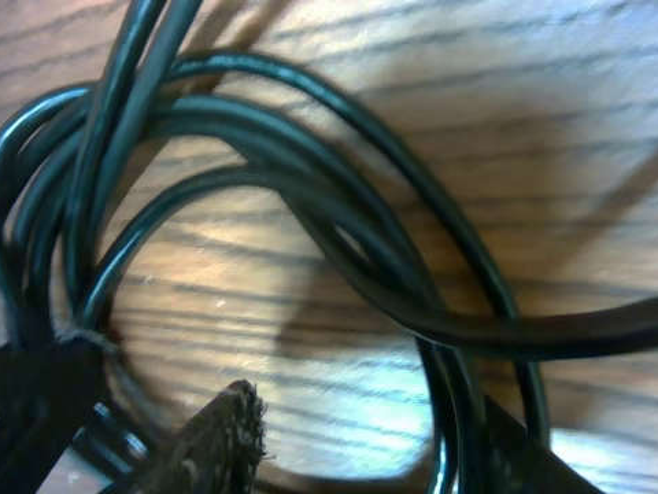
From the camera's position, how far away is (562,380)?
8.9 centimetres

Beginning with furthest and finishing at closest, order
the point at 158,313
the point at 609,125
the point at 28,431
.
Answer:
1. the point at 158,313
2. the point at 28,431
3. the point at 609,125

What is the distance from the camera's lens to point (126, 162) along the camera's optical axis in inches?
4.19

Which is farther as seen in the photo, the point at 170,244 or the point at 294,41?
the point at 170,244

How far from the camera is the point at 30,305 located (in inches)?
4.79

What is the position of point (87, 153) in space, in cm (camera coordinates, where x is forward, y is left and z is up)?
(10.3, 5.3, 2.1)

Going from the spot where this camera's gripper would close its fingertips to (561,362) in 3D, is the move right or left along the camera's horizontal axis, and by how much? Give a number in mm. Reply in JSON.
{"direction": "right", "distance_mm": 40}

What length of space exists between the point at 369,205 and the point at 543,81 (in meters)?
0.039

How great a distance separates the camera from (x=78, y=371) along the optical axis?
0.113m

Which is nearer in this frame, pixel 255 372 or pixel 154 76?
pixel 154 76

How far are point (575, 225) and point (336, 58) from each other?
0.057 m

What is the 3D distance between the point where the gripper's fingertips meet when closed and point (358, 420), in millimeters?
16

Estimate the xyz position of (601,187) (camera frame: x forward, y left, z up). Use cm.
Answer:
(7.8, -5.0, 1.1)

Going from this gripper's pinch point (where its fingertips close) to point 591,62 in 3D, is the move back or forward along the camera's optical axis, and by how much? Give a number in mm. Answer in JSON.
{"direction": "back", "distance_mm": 21}

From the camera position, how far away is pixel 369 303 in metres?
0.091

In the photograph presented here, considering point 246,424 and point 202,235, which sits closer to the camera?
point 246,424

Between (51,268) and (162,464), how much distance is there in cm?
8.8

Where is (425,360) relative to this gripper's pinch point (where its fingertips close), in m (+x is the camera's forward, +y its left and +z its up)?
(-0.001, -0.013, 0.010)

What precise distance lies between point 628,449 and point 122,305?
4.99 inches

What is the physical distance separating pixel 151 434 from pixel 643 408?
0.415 ft

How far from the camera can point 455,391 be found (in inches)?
3.54

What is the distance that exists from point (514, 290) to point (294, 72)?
6.3 centimetres

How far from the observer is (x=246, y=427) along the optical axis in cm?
8.3

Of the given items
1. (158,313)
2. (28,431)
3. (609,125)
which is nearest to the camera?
(609,125)

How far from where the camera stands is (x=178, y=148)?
10.6cm

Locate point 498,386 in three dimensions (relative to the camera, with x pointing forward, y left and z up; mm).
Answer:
(94, -37, -30)

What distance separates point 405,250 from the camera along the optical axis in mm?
88
